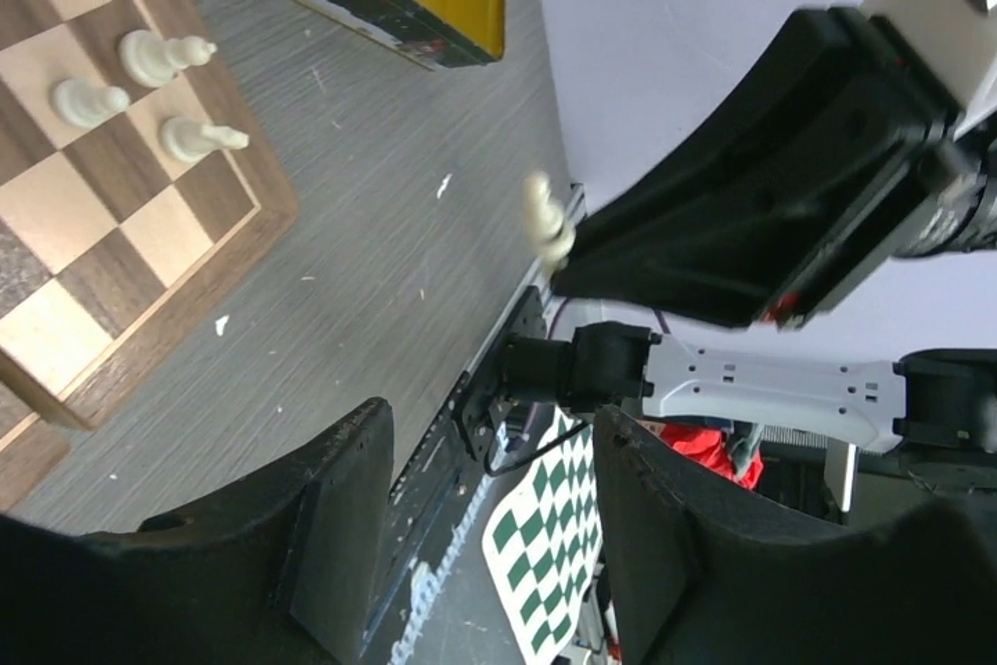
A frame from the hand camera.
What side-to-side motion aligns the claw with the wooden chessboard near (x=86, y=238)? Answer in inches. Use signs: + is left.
5.7
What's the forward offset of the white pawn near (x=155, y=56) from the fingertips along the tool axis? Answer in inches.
5.4
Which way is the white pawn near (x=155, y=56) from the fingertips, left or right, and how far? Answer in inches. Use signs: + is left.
4.9
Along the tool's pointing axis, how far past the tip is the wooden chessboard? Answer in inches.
3.1
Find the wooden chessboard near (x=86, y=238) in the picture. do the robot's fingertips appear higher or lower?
lower
